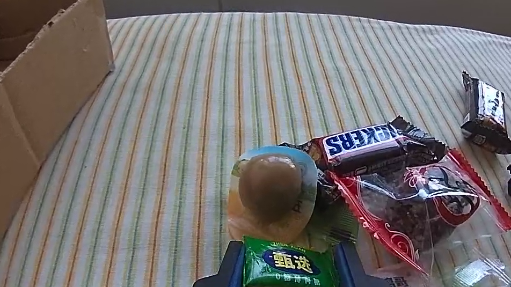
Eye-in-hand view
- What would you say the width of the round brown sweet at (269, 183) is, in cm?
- 2.5 cm.
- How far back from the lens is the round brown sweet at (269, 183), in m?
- 0.129 m.
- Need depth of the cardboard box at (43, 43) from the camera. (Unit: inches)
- 4.6 in.
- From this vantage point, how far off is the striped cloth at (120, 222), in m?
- 0.130 m.
